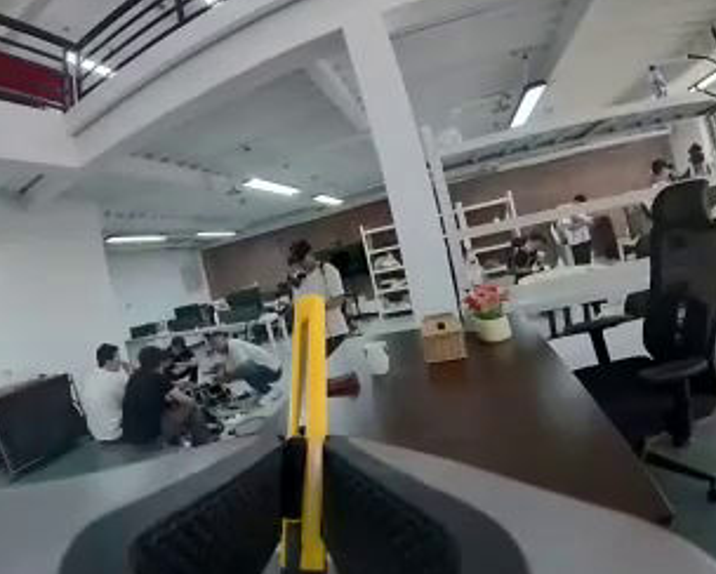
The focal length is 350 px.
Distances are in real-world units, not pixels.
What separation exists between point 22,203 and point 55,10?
3.307m

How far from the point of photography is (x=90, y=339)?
323.9cm

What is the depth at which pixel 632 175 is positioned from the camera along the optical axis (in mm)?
4705

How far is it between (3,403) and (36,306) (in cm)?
116.3

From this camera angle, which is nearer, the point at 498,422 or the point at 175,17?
the point at 498,422

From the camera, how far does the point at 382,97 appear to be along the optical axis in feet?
5.146

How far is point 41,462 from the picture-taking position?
2.079 metres

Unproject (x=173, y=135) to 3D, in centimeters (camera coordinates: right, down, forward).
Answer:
(-157.5, -132.3, 265.4)

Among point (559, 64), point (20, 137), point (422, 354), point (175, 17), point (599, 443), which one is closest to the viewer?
point (599, 443)

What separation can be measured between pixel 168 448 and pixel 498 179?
5469mm

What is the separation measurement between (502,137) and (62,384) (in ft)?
12.311

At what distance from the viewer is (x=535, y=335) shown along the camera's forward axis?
44.41 inches

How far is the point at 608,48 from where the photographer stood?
2.635m

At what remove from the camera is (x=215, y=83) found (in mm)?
1749

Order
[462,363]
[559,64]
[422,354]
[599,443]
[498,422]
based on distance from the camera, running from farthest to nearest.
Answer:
[559,64]
[422,354]
[462,363]
[498,422]
[599,443]

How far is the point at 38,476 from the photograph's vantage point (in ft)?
6.215

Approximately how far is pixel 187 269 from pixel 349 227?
2.854m

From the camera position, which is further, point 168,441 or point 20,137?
point 168,441

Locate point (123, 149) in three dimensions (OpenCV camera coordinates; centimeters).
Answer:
(-168.4, -100.9, 213.3)

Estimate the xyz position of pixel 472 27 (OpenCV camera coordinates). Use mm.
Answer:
(850, -1805, 2129)

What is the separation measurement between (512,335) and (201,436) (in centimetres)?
256.4

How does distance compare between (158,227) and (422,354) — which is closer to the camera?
(422,354)

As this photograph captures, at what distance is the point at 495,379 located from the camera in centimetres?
87.9
